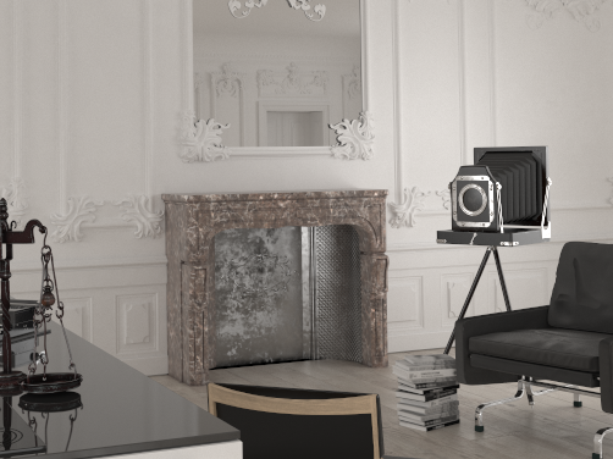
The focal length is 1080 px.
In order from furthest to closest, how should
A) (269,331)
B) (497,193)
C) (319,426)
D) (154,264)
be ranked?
(269,331) → (154,264) → (497,193) → (319,426)

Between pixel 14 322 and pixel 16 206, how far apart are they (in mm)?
3569

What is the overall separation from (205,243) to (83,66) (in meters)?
1.45

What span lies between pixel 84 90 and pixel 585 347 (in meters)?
3.64

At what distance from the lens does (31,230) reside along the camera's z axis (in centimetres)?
274

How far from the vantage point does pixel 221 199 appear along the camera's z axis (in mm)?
7088

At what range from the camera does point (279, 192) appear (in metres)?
7.36

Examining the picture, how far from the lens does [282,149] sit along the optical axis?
7.77 metres

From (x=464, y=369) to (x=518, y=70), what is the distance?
11.5 feet

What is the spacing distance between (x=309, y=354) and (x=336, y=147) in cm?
154

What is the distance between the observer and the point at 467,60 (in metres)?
8.42

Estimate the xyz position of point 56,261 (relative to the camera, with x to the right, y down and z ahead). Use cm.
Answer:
(-165, 21, 709)

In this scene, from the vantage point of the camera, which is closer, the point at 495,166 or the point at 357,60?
the point at 495,166

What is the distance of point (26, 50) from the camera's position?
22.8 feet

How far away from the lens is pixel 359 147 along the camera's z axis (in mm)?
8014

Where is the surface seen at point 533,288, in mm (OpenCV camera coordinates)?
(1798, 460, 8790)

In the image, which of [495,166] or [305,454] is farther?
[495,166]

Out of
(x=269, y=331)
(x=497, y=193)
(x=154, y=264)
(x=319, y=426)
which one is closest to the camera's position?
(x=319, y=426)

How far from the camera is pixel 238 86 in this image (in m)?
7.62

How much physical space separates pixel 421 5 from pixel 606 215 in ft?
7.91

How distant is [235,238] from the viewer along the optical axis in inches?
306

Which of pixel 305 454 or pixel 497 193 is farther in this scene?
pixel 497 193

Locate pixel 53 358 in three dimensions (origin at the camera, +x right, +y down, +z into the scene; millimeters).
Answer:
(-746, 377, 3189)
